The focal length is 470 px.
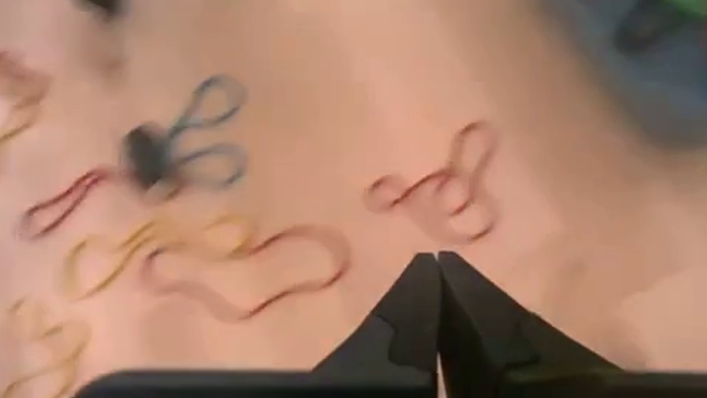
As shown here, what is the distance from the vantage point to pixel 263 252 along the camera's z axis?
317 millimetres

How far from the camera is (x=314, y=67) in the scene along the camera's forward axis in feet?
1.14

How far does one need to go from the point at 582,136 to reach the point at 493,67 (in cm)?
7.3

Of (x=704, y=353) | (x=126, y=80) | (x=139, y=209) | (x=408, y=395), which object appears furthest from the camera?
(x=126, y=80)

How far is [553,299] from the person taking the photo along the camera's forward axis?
254 millimetres

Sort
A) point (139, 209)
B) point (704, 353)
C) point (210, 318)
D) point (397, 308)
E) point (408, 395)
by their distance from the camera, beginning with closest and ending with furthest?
point (408, 395) → point (397, 308) → point (704, 353) → point (210, 318) → point (139, 209)

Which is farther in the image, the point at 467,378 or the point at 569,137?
the point at 569,137

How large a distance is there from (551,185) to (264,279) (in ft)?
0.62

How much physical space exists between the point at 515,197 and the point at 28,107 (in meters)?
0.41

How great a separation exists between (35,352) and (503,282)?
1.077ft

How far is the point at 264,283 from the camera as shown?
0.31m

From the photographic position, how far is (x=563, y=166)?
27.3cm

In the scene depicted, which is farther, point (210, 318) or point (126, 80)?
point (126, 80)

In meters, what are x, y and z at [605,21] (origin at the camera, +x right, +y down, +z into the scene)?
(0.159, -0.112, 0.285)

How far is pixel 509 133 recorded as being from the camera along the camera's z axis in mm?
289

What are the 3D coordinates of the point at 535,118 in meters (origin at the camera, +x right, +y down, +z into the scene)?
(0.113, -0.050, 0.286)

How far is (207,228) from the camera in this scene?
335 millimetres

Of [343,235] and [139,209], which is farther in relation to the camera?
[139,209]

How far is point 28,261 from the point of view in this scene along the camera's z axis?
37.5 cm

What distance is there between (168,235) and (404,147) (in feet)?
0.58

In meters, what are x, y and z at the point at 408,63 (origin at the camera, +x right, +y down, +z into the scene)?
(0.038, -0.093, 0.324)

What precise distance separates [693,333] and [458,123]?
6.89 inches

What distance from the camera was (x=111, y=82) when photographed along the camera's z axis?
402mm
